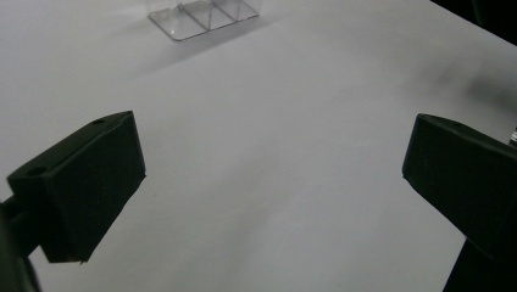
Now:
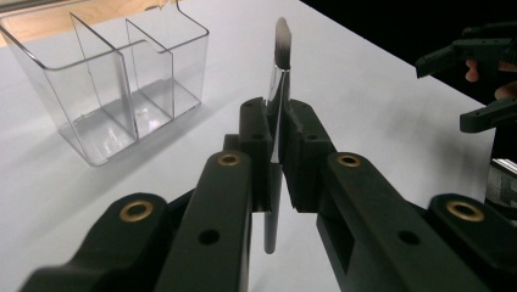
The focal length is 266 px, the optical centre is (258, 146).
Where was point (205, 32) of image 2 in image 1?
out of view
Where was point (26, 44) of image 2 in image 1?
out of view
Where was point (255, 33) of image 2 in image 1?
out of view
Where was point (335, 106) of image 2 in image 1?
[378, 35]
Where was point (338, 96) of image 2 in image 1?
[381, 28]
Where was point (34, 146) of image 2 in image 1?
[130, 23]
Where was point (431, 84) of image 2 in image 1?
[475, 32]
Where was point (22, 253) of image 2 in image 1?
[128, 84]
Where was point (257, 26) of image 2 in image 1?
out of view
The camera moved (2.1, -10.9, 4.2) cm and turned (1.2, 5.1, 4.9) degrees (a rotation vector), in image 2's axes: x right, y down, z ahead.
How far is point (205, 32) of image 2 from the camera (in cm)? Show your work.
Match in image 1: out of view, so can't triangulate
Depth ≈ 23.1 cm
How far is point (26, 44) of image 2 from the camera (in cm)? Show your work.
Match in image 1: out of view, so can't triangulate
Depth ≈ 17.7 cm
